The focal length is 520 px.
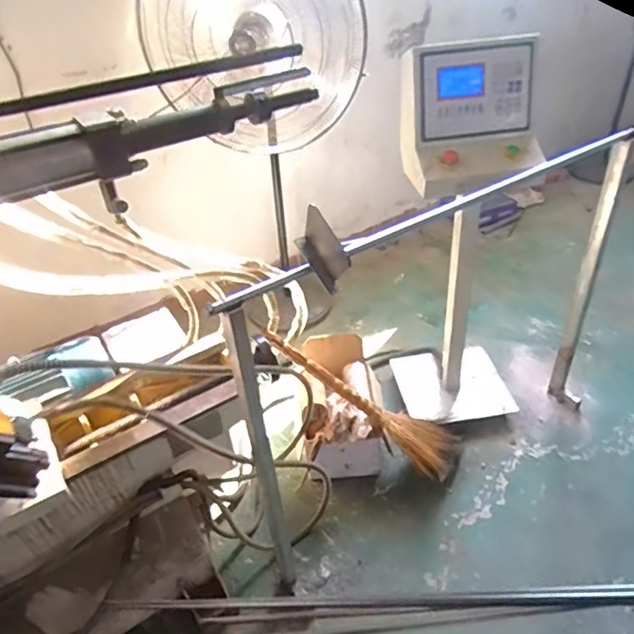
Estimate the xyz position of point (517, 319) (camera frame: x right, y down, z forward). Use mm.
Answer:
(925, 11, 2415)

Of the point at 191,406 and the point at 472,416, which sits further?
the point at 472,416

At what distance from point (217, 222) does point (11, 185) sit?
4.402 ft

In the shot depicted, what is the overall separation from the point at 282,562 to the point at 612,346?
1.594 metres

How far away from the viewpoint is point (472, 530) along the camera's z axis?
162.7cm

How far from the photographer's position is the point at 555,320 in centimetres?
238.8

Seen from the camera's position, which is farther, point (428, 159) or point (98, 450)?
point (428, 159)

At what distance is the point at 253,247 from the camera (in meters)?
2.395

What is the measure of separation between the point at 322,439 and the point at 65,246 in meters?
0.905

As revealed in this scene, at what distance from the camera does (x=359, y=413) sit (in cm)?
170.8

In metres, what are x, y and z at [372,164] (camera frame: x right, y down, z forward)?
(0.266, -0.735, 2.531)

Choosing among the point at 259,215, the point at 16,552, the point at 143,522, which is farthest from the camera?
the point at 259,215

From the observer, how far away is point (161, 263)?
1.482 m

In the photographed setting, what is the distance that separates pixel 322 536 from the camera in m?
1.635

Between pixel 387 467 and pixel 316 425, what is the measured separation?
29.6 cm

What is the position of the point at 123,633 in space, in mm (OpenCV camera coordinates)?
(-497, 814, 1347)

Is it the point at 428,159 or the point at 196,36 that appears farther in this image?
the point at 196,36

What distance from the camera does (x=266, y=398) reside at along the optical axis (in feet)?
6.321

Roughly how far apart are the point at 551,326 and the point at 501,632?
1404mm

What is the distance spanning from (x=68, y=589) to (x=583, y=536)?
1.424 meters

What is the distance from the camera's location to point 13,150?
2.910 ft

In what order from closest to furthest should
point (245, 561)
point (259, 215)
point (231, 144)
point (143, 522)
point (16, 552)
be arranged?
point (16, 552)
point (143, 522)
point (245, 561)
point (231, 144)
point (259, 215)

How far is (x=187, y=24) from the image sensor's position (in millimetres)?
1624
